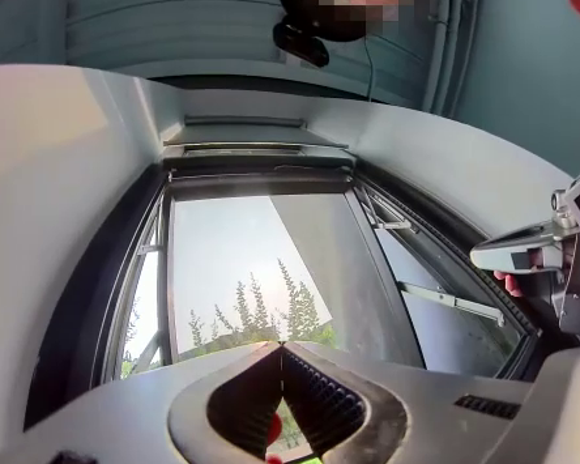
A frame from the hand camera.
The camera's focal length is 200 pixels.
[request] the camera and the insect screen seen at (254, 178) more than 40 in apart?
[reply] no
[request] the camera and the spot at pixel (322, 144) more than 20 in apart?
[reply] yes
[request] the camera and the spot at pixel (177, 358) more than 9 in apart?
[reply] yes
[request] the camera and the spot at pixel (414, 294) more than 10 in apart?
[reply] yes
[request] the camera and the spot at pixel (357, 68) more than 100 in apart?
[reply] no
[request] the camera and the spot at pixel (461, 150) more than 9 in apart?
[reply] yes
